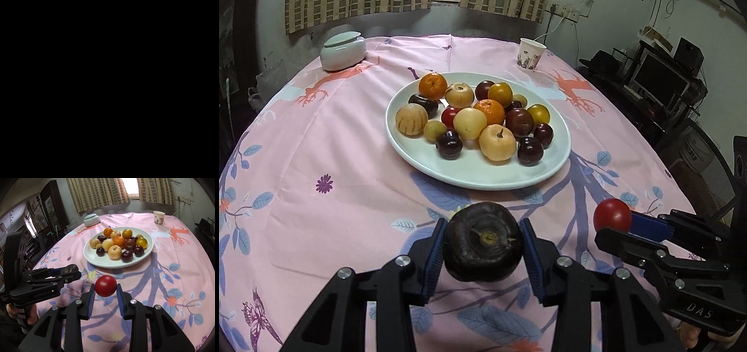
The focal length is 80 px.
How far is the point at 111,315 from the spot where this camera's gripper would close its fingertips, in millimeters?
73

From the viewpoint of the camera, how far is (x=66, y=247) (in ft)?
1.43

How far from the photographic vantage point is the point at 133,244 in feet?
0.80

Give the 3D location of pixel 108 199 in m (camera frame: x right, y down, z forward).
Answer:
(0.033, -0.859, 0.812)

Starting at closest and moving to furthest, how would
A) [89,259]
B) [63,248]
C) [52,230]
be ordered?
[89,259] → [63,248] → [52,230]

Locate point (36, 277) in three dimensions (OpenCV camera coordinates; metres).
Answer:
(-0.151, 0.025, 0.129)

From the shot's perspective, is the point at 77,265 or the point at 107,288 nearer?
the point at 107,288

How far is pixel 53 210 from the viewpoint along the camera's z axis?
116.5 centimetres

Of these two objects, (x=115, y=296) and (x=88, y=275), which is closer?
(x=115, y=296)

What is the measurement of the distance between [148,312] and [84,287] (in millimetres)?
184

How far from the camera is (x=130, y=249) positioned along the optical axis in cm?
25.0

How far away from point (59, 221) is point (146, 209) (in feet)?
5.35

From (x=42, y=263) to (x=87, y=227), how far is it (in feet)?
1.46

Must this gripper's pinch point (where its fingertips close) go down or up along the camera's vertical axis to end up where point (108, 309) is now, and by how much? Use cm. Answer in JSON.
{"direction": "down", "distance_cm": 5.9}

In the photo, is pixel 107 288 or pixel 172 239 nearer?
pixel 107 288

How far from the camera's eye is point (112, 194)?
2.618 ft

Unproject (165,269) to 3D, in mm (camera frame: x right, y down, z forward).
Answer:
(164, 12, 187)

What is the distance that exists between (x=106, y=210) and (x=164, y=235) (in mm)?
1129

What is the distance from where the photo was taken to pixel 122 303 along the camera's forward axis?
0.08 metres

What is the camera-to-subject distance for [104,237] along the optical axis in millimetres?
332

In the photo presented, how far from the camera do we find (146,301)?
0.15 m

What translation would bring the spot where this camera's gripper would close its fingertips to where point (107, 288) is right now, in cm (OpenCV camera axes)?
(0.1, -0.5, -2.1)

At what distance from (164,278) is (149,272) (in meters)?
0.05

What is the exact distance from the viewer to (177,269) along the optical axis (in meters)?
0.17

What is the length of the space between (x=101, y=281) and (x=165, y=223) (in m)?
0.55

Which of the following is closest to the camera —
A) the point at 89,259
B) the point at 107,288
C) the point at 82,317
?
the point at 82,317

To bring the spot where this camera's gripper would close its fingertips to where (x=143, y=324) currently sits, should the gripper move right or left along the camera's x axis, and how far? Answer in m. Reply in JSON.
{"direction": "right", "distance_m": 0.027}
